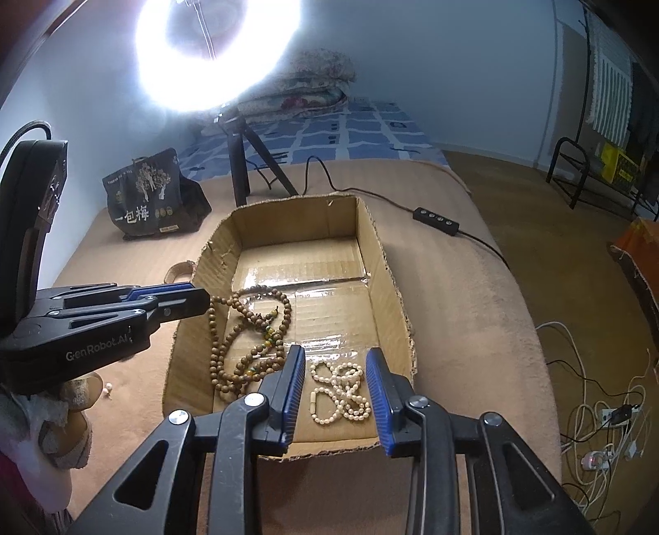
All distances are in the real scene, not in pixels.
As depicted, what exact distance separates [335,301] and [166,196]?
1.115ft

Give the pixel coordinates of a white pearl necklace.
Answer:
[340,391]

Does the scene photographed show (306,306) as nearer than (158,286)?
No

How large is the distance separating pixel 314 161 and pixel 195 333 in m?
0.499

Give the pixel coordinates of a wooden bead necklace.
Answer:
(247, 325)

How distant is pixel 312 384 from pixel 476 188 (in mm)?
1290

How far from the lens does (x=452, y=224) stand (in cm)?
31.9

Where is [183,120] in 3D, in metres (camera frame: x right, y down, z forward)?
(-0.690, -0.771, 0.838)

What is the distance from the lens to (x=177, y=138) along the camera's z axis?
32.93 inches

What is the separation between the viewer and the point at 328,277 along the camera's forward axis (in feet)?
0.913

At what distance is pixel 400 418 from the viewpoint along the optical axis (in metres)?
0.071

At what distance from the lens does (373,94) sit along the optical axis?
1.183 m

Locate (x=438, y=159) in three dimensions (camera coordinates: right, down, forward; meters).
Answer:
(0.263, -0.311, 0.526)

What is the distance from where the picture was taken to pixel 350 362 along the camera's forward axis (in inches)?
8.43

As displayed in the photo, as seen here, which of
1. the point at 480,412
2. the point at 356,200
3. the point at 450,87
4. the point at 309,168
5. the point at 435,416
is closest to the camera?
the point at 435,416

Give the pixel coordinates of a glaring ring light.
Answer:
(214, 54)

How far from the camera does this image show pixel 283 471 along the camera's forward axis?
16.1 cm

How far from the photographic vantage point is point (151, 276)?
0.324 metres

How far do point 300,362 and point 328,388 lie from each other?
0.105m

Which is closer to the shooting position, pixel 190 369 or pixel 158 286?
pixel 158 286
